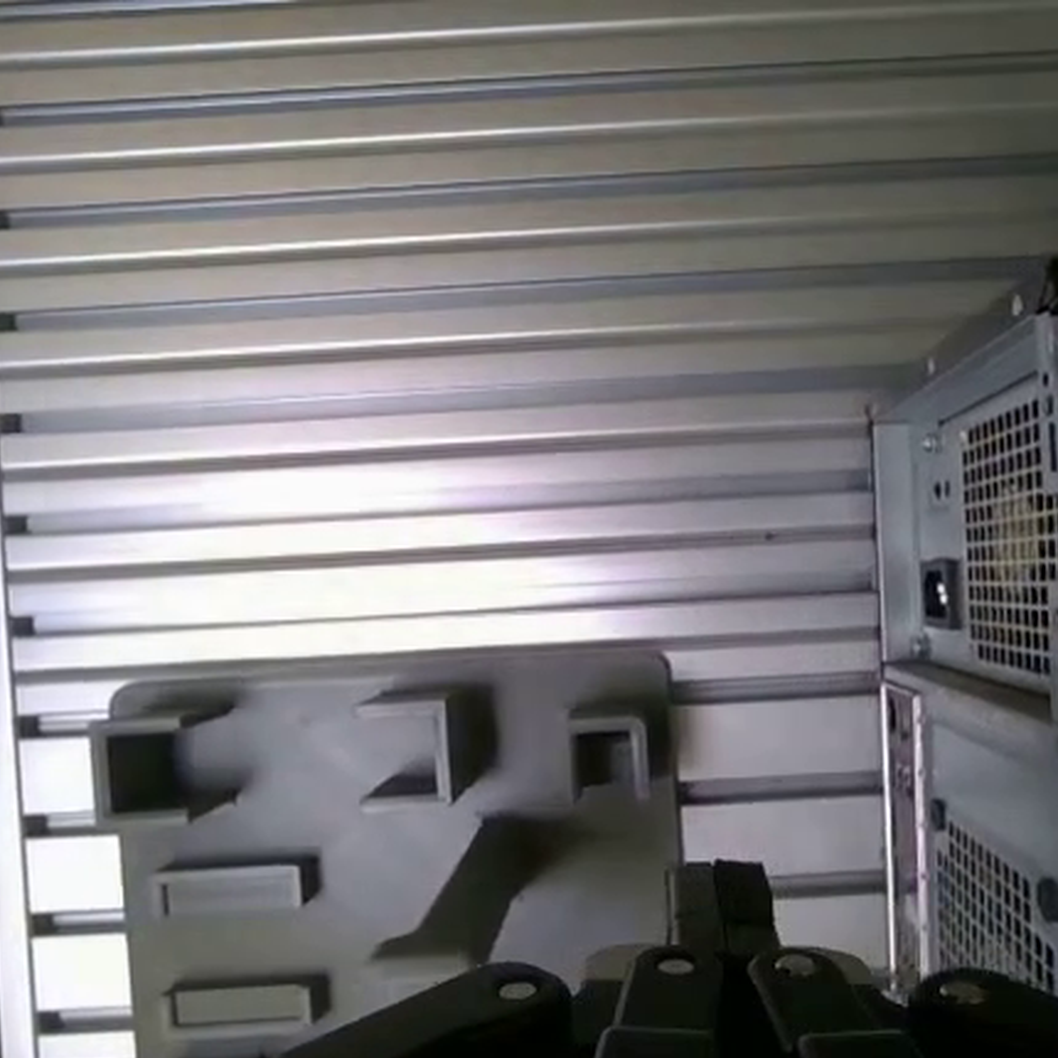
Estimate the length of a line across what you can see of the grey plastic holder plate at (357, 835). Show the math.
Real size ≈ 21.4 cm
Opposite edges: (127, 894), (676, 843)
Size in the image = √((676 − 127)² + (894 − 843)²) = 551 px
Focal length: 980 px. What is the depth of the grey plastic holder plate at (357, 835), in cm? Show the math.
Distance = focal length × real size ÷ size in the image = 980 × 21.4 ÷ 551 = 38.1 cm
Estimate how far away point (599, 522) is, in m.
0.379
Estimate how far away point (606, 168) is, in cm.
37.4
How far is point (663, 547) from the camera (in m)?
0.379
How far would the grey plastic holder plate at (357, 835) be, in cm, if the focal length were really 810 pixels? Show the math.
Distance = focal length × real size ÷ size in the image = 810 × 21.4 ÷ 551 = 31.5 cm
